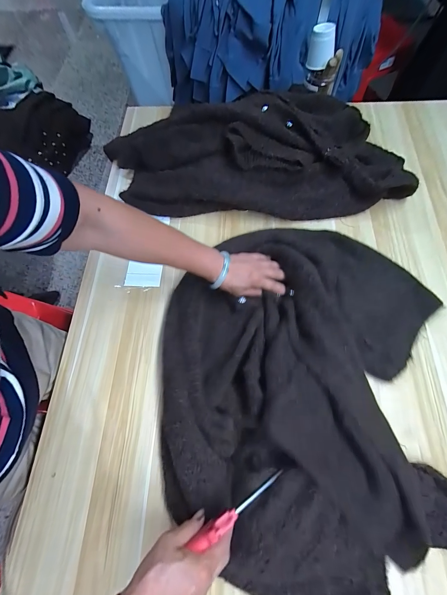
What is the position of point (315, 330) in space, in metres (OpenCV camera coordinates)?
(0.149, 0.054, 0.422)

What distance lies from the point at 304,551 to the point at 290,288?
0.380m

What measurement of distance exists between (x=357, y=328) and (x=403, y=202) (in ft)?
1.124

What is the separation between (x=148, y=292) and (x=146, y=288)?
0.035 ft

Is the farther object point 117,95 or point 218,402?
point 117,95

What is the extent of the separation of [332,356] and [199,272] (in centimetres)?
25.0

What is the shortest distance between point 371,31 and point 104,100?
1718 millimetres

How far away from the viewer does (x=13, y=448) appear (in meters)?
0.320

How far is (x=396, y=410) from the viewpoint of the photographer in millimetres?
425

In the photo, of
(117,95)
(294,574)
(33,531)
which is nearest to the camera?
(294,574)

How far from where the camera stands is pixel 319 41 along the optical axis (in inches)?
22.28

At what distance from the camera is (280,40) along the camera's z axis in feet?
2.587

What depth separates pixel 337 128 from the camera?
573mm

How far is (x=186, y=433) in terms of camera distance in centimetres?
38.2

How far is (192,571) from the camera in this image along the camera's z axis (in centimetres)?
28.5

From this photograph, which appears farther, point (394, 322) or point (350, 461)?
point (394, 322)

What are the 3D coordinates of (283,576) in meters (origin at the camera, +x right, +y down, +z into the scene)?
(0.076, 0.354, 0.330)

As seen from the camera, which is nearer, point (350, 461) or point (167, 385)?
point (350, 461)

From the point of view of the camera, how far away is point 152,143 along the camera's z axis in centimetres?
58.0

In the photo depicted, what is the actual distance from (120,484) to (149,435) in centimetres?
7.7

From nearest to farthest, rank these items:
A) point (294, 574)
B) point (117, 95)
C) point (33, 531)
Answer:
point (294, 574)
point (33, 531)
point (117, 95)

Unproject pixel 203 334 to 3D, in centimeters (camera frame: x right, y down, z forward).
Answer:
(-3.7, 6.8, 47.3)

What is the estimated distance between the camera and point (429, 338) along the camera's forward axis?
18.41 inches
